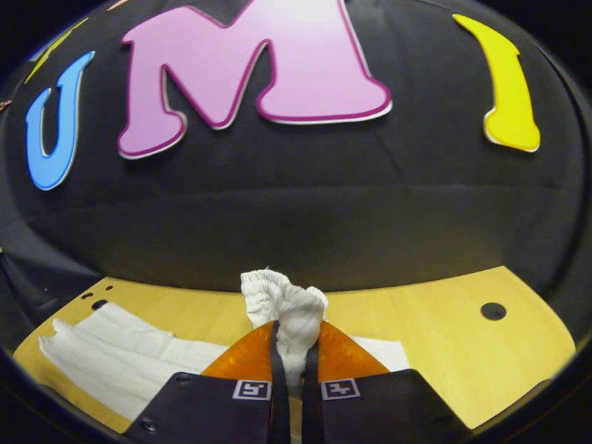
Is point (448, 286) nearer the camera than point (308, 200) is? Answer in JSON.
Answer:
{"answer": false}
Need to know if point (198, 66) is further from the camera than point (284, 237). Answer in JSON.
Answer:
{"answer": false}
Find the depth of point (283, 239). Give it in cm. Answer in JSON.
Answer:
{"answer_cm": 32.4}
Is point (246, 258) nearer to the camera than point (294, 193), or the other way round? Answer in JSON.
Answer:
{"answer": "point (294, 193)"}
What's the straight distance from point (283, 239) over to point (308, 200)? Give it in cm. Answer in JSON.
Answer:
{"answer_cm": 7.9}
